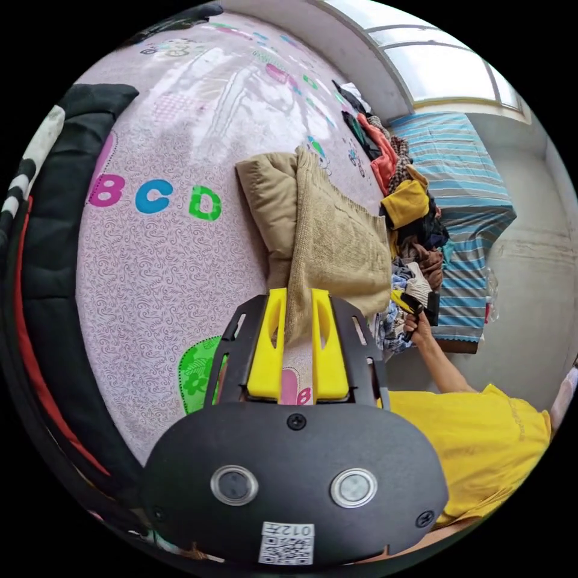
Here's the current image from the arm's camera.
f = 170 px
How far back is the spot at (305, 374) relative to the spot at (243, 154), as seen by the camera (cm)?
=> 10.6 cm
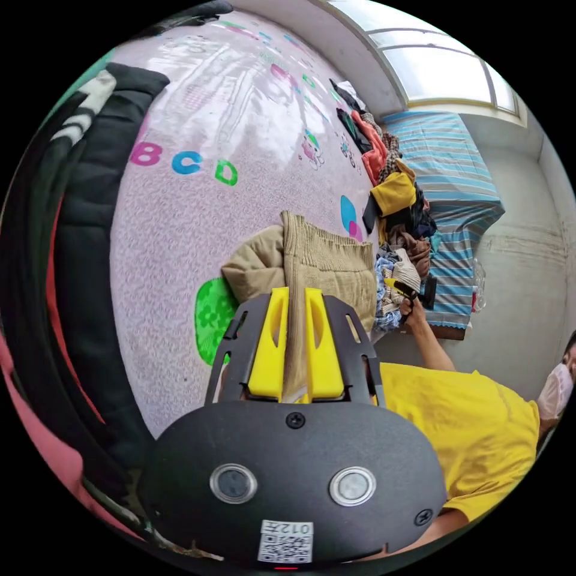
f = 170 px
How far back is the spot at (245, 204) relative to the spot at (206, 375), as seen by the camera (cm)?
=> 3.9 cm
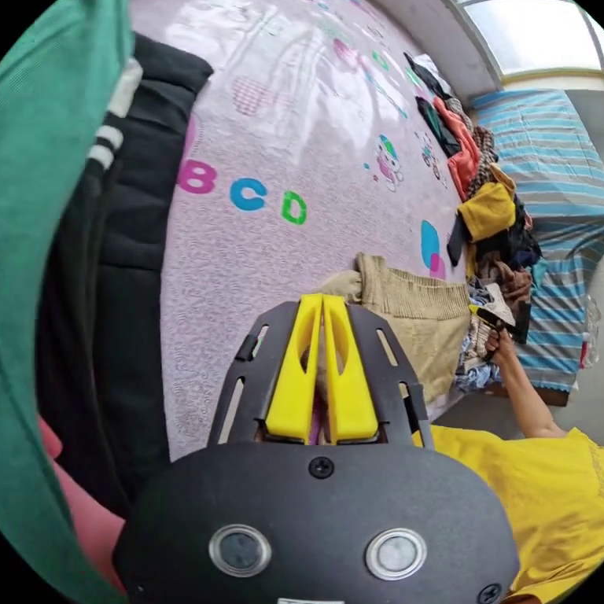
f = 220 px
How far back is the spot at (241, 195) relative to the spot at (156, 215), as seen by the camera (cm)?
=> 5.8 cm
